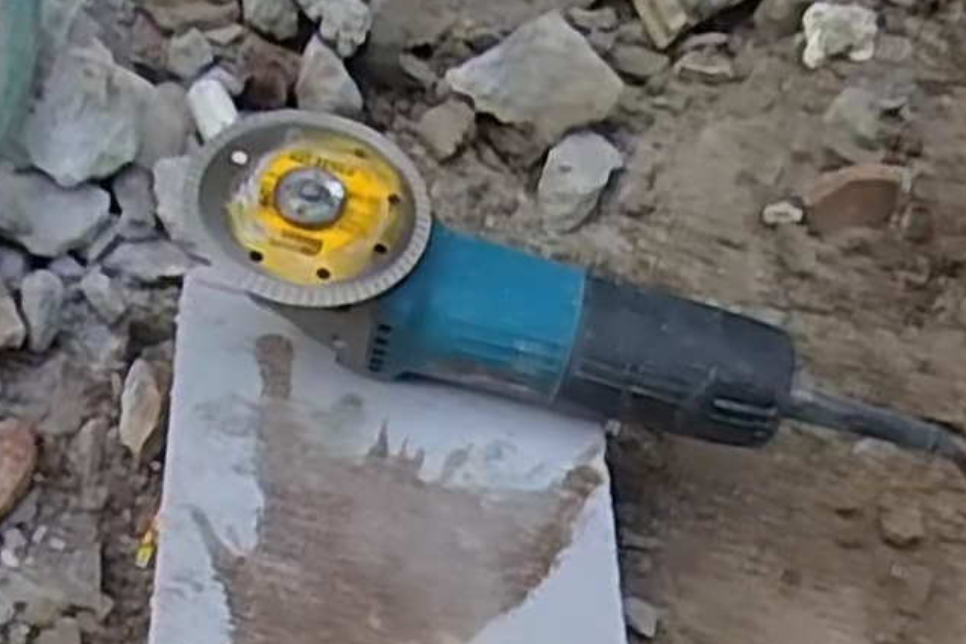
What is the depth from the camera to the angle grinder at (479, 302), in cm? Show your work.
Opposite edges: (186, 163), (764, 444)
Physical size parallel to the image plane ≈ 28.7 cm
Size in the image = √((764 − 186)² + (444 − 163)²) = 643 px
Focal length ≈ 1220 px
Distance = focal length × physical size / size in the image = 1220 × 28.7 / 643 = 54.5 cm
